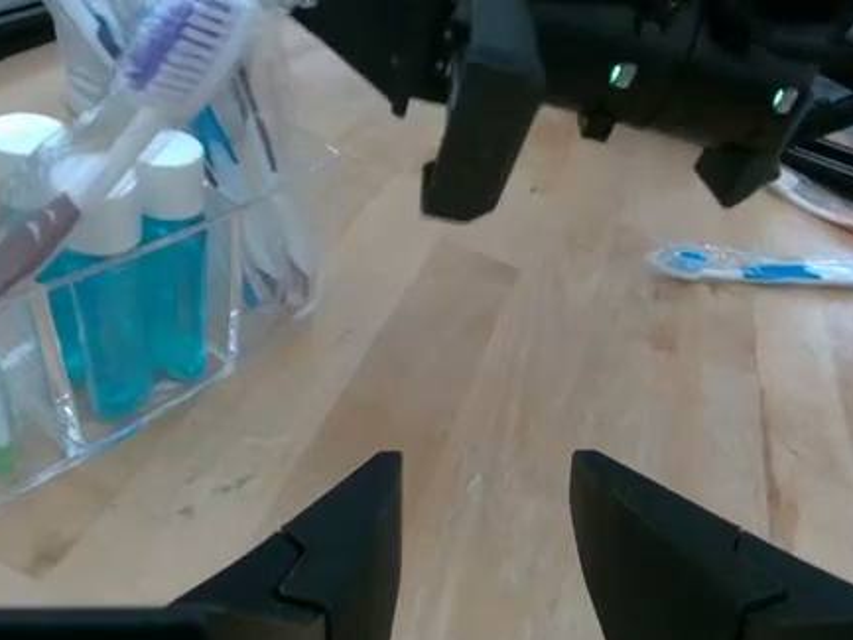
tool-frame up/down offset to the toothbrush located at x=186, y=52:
Up 0.07 metres
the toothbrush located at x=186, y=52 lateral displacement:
Left 0.06 metres
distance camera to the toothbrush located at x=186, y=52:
0.12 metres
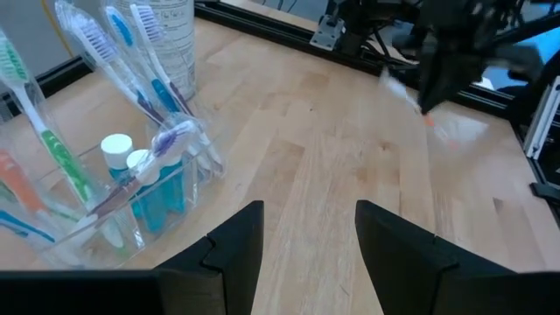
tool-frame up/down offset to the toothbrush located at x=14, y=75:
Up 0.04 metres
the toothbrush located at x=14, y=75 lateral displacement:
Left 0.19 metres
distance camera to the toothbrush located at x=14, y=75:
0.19 metres
